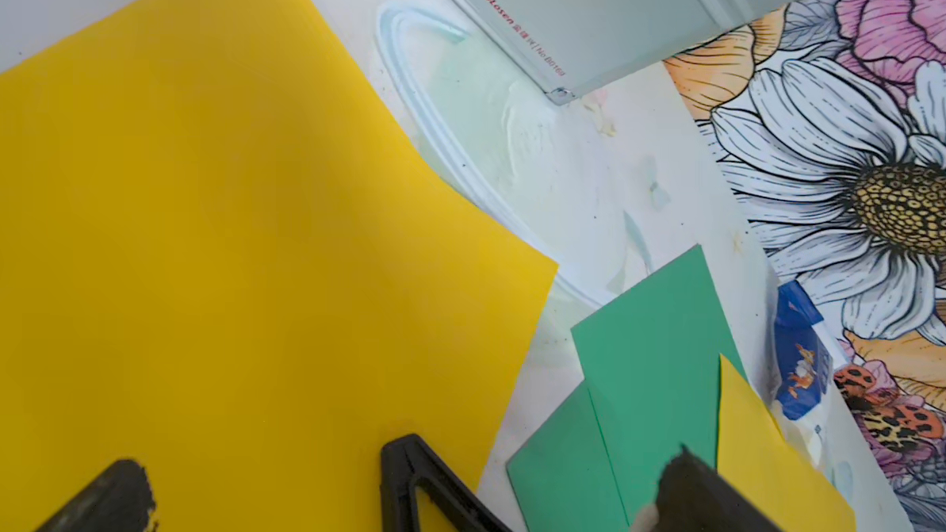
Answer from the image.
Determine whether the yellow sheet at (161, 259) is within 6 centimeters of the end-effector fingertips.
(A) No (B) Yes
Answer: (A) No
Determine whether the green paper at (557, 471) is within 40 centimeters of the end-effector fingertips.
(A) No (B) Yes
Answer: (B) Yes
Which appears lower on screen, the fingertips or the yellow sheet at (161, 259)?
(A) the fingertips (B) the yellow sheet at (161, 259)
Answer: (A) the fingertips
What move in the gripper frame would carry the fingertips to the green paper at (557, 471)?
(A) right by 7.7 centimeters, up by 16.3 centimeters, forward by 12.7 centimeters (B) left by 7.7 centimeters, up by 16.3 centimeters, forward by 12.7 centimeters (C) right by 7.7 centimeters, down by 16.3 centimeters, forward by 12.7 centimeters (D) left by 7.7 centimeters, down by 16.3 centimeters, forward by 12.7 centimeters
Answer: (C) right by 7.7 centimeters, down by 16.3 centimeters, forward by 12.7 centimeters
